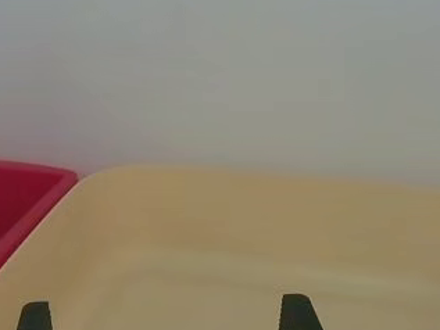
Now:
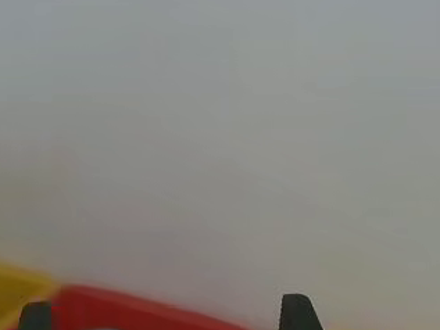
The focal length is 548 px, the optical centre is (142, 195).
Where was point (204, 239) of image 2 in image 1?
[25, 86]
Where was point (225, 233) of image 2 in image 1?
[44, 77]
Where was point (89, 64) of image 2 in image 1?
out of view
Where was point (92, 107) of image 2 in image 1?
out of view
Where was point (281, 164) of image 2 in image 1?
[91, 0]
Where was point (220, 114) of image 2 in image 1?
out of view
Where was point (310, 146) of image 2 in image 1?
out of view
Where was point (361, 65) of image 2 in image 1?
out of view
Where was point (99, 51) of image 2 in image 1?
out of view
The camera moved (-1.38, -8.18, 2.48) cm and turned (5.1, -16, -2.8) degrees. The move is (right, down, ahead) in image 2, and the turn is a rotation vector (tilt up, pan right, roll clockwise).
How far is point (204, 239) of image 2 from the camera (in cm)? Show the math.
Same point in image 1: (25, 86)
Lens distortion: small
With the camera's turn undone = (25, 86) rotated by (-5.1, 16, 2.8) degrees = (184, 136)
Shift in y = 136 - 239 = -103 px
Pixels from centre = 136 - 195 = -59 px
Depth = (focal length × move down - pixels from centre × move ahead) / shift = (548 × (-8.18) - (-59) × 2.48) / (-103) = (-4482.64 - (-146.32)) / (-103) = -4336.32 / (-103) = 42.1 cm
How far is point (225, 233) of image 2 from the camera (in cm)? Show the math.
Same point in image 1: (44, 77)
Lens distortion: small
With the camera's turn undone = (44, 77) rotated by (-5.1, 16, 2.8) degrees = (203, 128)
Shift in y = 128 - 233 = -105 px
Pixels from centre = 128 - 195 = -67 px
Depth = (focal length × move down - pixels from centre × move ahead) / shift = (548 × (-8.18) - (-67) × 2.48) / (-105) = (-4482.64 - (-166.16)) / (-105) = -4316.48 / (-105) = 41.1 cm
